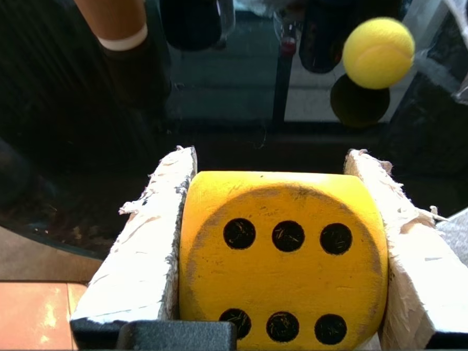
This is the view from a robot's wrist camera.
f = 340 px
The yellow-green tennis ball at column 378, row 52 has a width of 6 centimeters.
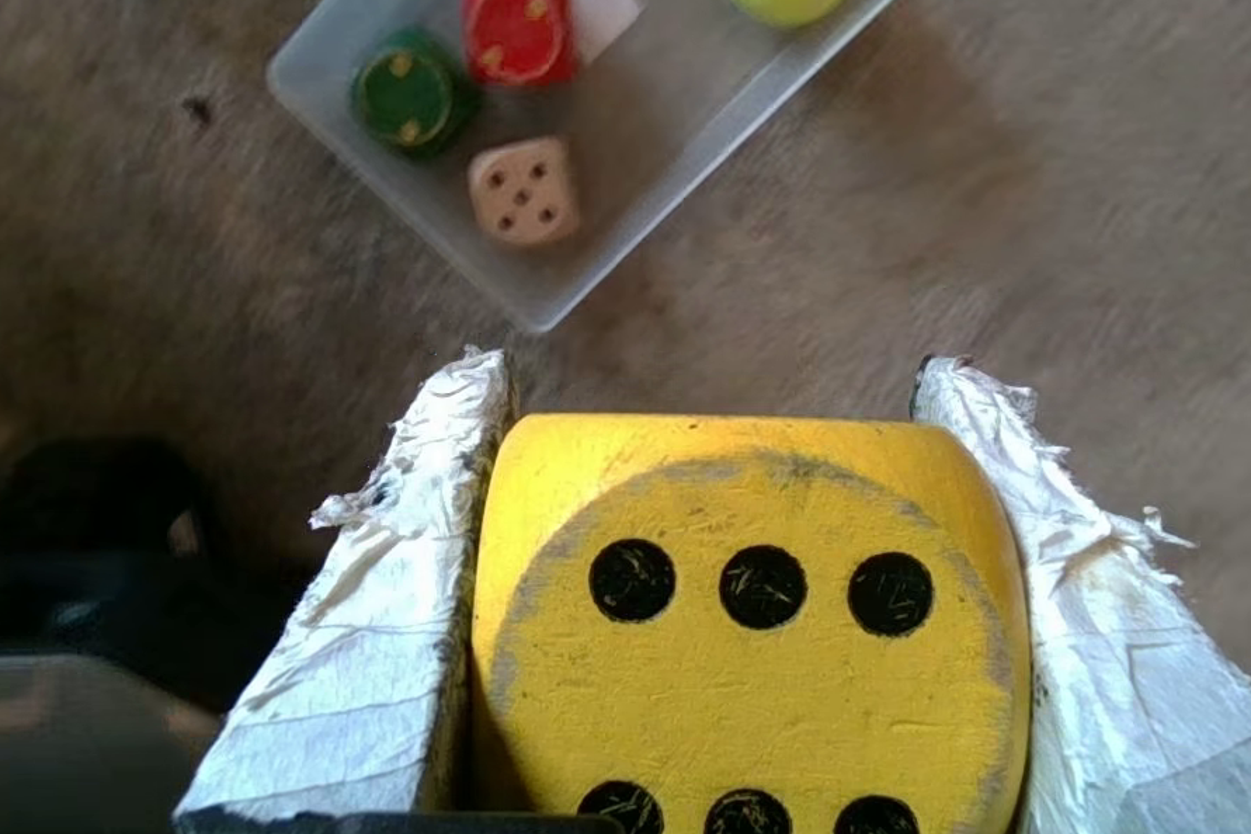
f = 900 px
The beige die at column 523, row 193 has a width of 5 centimeters.
